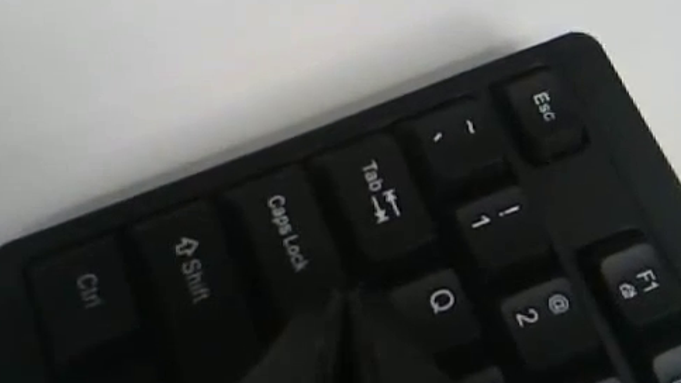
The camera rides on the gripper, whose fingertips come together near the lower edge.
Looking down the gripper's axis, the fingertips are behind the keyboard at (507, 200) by 2.1 cm.
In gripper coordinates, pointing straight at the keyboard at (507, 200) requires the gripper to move up.
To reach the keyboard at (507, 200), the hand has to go right.
